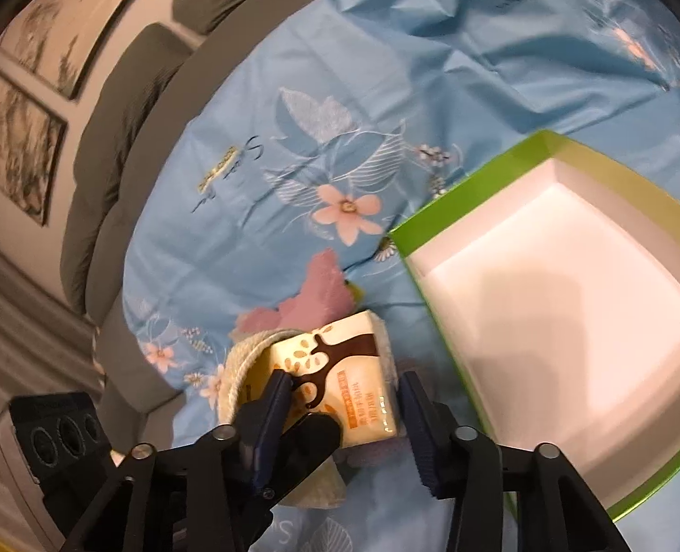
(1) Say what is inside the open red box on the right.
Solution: The box is green, and it's empty.
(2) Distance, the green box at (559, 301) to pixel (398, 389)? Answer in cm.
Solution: 17.7cm
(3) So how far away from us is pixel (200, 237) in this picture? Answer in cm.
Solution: 44.8cm
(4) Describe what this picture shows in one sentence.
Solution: A black gripper holds a small cream and brown packet above blue floral bedding, next to an open, empty box with green sides and a white inside.
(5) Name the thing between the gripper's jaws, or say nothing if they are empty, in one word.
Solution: Packet
